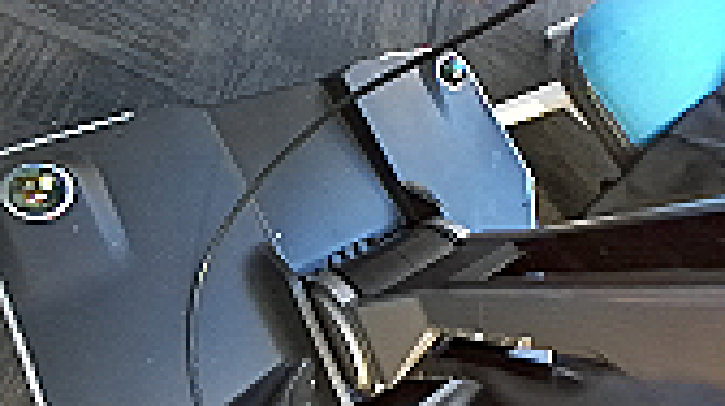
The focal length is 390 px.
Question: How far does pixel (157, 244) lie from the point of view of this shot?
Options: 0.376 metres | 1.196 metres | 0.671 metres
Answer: 0.376 metres

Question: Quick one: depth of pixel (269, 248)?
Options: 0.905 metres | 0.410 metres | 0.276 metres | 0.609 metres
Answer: 0.410 metres

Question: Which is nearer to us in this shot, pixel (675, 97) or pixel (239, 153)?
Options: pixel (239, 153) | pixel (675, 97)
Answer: pixel (239, 153)

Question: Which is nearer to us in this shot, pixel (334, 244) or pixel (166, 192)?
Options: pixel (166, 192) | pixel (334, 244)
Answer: pixel (166, 192)

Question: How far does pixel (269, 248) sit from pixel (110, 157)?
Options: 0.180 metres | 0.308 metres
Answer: 0.180 metres

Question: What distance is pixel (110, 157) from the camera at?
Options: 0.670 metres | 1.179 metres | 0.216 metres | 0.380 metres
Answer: 0.380 metres

